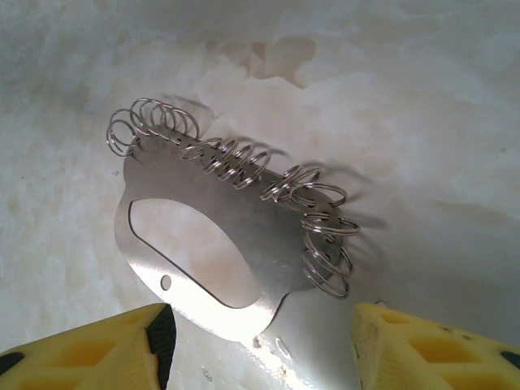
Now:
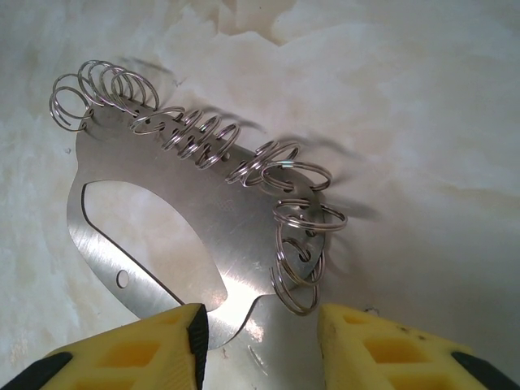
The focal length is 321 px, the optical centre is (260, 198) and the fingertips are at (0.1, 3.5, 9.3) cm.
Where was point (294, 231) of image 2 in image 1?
[317, 238]
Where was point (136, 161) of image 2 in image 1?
[179, 182]
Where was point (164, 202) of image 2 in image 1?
[204, 216]
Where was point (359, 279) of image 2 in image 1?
[370, 277]
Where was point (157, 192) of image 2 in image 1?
[197, 208]
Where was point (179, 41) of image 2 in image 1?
[216, 83]
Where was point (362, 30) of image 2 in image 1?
[369, 79]
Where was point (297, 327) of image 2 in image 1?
[323, 319]
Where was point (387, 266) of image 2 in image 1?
[392, 266]
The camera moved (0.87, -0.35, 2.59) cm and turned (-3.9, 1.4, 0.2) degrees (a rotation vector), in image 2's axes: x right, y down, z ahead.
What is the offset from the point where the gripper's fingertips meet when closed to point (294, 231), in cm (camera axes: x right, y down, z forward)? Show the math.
In image 1: (317, 238)
Lens distortion: small
With the camera's turn undone = (317, 238) rotated by (3.9, -1.4, -0.2) degrees = (309, 216)
Parallax in x = 309 - 294 = 15 px
Pixels from centre = 309 - 260 = 49 px
Depth = (focal length * move right - pixels from centre * move ahead) / parallax = (321 * 0.87 - 49 * 2.59) / 15 = (279.27 - 126.91) / 15 = 152.36 / 15 = 10.2 cm
Right of the camera = (x - centre x) * depth / focal length = (294 - 260) * 10.2 / 321 = 1.1 cm
Down from the camera = (y - centre y) * depth / focal length = (231 - 198) * 10.2 / 321 = 1.0 cm
From the fingertips = (right, down, depth) - fingertips = (1.1, 1.0, 10.2) - (0.1, 3.5, 9.3) = (1.0, -2.5, 0.9) cm
Would closing now pinch that exact spot? no
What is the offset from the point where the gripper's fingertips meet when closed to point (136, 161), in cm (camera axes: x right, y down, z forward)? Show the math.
In image 1: (179, 182)
Lens distortion: small
With the camera's turn undone = (179, 182) rotated by (3.9, -1.4, -0.2) degrees = (170, 160)
Parallax in x = 170 - 136 = 34 px
Pixels from centre = 170 - 260 = -90 px
Depth = (focal length * move right - pixels from centre * move ahead) / parallax = (321 * 0.87 - (-90) * 2.59) / 34 = (279.27 - (-233.1)) / 34 = 512.37 / 34 = 15.1 cm
Right of the camera = (x - centre x) * depth / focal length = (136 - 260) * 15.1 / 321 = -5.8 cm
Down from the camera = (y - centre y) * depth / focal length = (161 - 198) * 15.1 / 321 = -1.7 cm
From the fingertips = (right, down, depth) - fingertips = (-5.8, -1.7, 15.1) - (0.1, 3.5, 9.3) = (-5.9, -5.2, 5.8) cm
Would closing now pinch that exact spot? no
